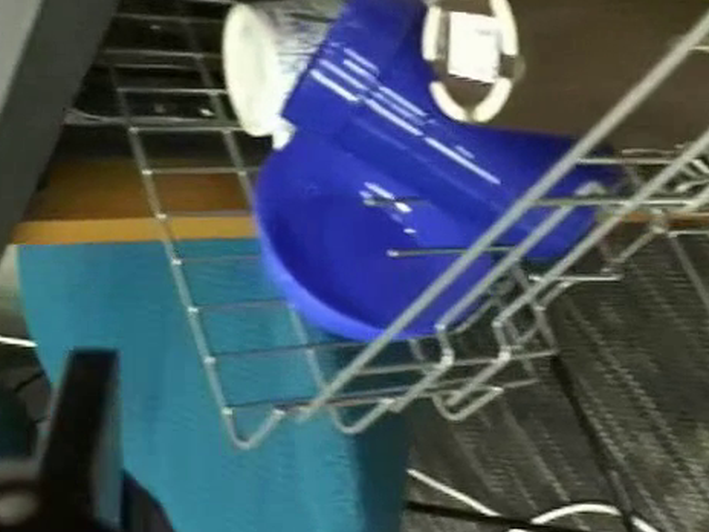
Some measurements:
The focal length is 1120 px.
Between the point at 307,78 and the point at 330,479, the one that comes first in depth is the point at 307,78.
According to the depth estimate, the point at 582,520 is 1324 millimetres from the camera.
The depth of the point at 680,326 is 1213 millimetres.
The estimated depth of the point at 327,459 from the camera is 1122 millimetres.
